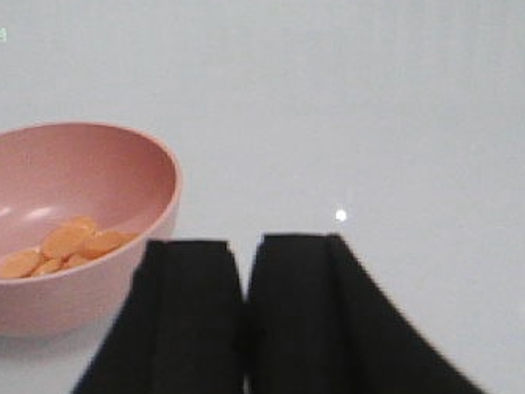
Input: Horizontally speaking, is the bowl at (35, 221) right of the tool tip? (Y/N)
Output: N
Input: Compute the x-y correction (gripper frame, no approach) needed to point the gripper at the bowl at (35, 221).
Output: left 10.9 cm; down 14.5 cm
